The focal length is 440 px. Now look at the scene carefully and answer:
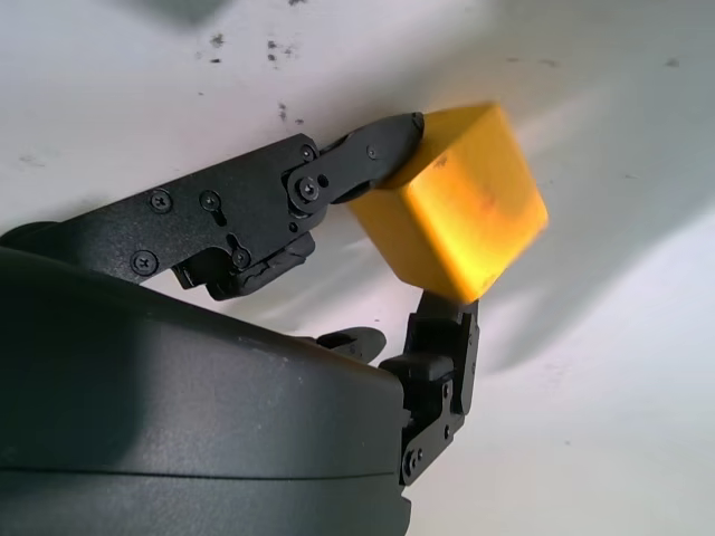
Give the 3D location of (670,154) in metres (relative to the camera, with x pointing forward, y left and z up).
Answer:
(0.199, -0.139, 0.052)

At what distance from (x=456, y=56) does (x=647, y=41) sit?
70mm

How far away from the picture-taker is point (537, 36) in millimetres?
155

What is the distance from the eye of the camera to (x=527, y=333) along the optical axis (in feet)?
1.03

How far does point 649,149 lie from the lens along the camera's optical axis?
0.643ft

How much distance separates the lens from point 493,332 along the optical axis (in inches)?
12.19

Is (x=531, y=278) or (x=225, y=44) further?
(x=531, y=278)

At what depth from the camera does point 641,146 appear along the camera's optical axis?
0.20 m

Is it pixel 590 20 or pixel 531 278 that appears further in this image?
pixel 531 278

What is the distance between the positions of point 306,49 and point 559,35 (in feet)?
0.29

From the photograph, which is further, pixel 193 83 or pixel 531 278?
pixel 531 278

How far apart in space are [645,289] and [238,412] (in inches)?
11.68

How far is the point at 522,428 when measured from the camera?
43.7 cm

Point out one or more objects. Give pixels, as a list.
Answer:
- yellow block (464,200)

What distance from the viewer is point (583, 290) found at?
279mm

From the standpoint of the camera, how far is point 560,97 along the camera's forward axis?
0.17m

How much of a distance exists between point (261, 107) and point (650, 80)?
0.15m

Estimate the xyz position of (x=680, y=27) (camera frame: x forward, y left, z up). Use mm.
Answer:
(155, -112, 86)
